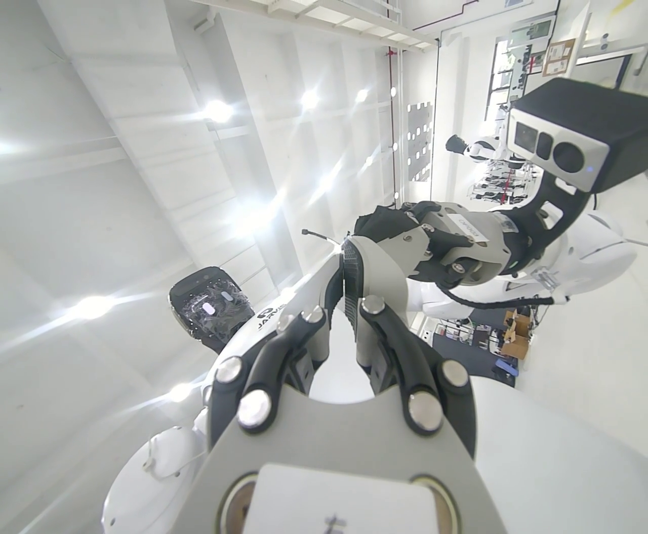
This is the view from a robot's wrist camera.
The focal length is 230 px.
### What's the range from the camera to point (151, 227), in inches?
125.7 inches from the camera.

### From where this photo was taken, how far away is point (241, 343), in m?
The camera is 0.405 meters from point (241, 343).

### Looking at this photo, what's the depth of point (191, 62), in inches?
Depth: 125.6 inches.

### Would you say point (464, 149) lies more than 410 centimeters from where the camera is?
no

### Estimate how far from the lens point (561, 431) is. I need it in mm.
I'd estimate 257 millimeters.

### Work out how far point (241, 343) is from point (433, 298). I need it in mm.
About 414 millimeters, straight-line.

